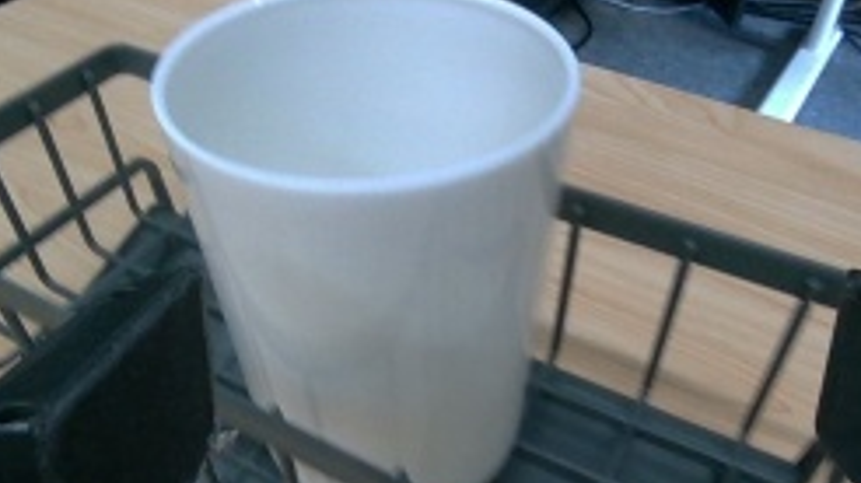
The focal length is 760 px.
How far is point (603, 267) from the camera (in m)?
0.315
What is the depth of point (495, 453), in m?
0.175
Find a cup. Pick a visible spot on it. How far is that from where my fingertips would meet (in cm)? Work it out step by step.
Where the fingertips would meet: at (500, 320), depth ~ 11.2 cm
Cup: at (376, 225), depth ~ 11.2 cm
Ahead = object depth - fingertip depth = 11.2 - 11.2 = 0.0 cm
Right of the fingertips ~ -1.8 cm
Down from the fingertips ~ -1.4 cm
Distance = sqrt(ahead**2 + right**2 + down**2) = sqrt(0.0**2 + (-1.8)**2 + (-1.4)**2) = 2.3 cm
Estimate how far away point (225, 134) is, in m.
0.151
